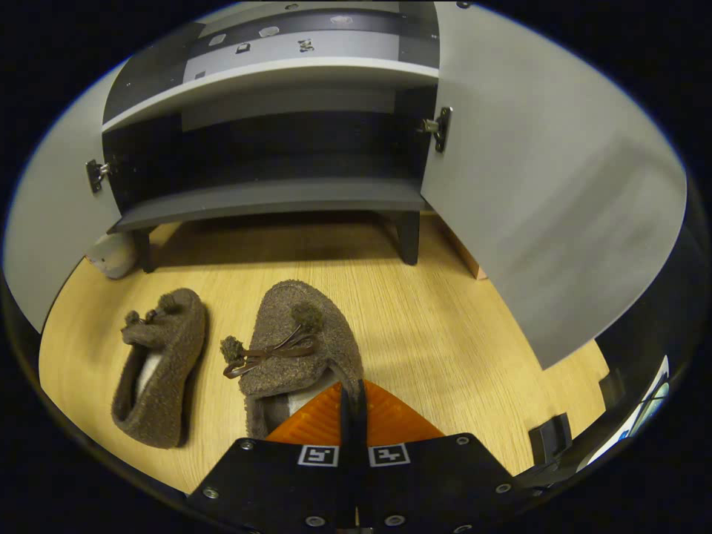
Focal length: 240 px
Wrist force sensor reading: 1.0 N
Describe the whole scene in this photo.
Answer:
A wide, round view shows a low cabinet with its two pale doors open and its dark interior looking empty. Two brown slippers sit in front of it. A gripper with orange fingers reaches in from the bottom of the view.
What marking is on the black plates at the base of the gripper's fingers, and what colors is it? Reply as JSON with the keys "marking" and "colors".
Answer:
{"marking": "square fiducial tags", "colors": ["black", "white"]}
between point (170,352) and the shoe cabinet @ (274,200) which is further from camera
Answer:
the shoe cabinet @ (274,200)
Next, the distance between point (170,352) and the shoe cabinet @ (274,200). Give it in mm. Roughly is fine.
Answer:
235mm
Say the depth of point (479,185). Give it in mm. Roughly is fine.
Answer:
183mm
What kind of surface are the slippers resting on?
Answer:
They are resting on a light, wood-look floor.
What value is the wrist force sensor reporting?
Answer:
1.0 N
